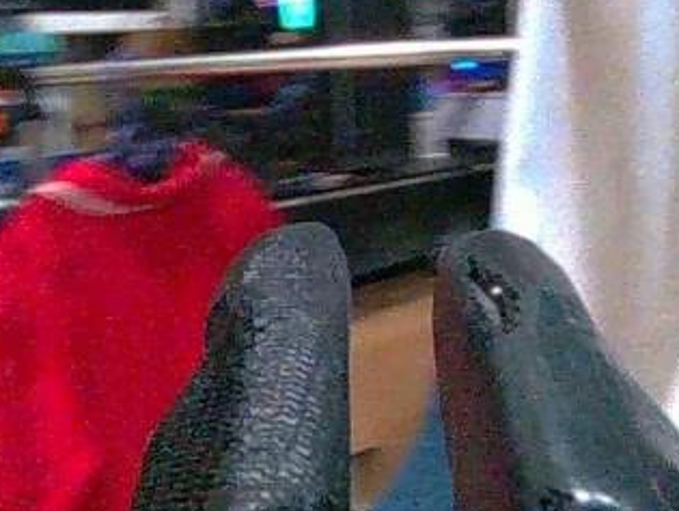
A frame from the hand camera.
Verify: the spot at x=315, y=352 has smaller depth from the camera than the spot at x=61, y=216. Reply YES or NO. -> YES
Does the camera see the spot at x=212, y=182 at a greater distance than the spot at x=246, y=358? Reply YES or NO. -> YES
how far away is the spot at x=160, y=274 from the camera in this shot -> 86.2 centimetres
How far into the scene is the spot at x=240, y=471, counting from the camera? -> 6.0 centimetres
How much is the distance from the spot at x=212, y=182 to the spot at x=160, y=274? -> 10.6 centimetres
